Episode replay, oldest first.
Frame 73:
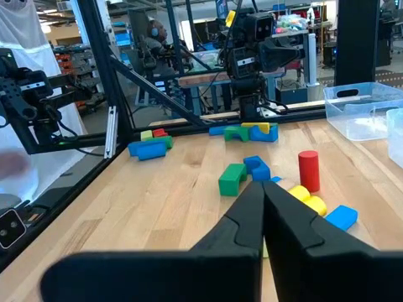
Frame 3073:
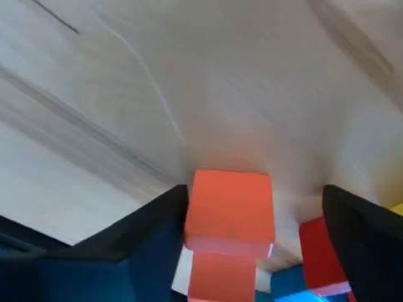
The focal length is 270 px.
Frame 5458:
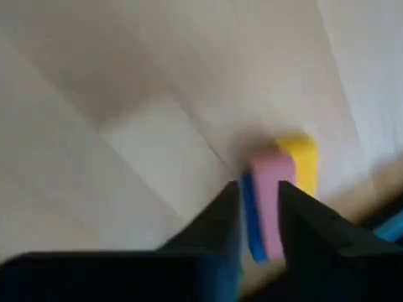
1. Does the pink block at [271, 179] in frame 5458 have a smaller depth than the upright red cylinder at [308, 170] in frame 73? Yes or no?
yes
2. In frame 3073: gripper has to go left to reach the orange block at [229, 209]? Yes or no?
yes
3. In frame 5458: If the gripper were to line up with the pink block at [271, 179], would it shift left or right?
right
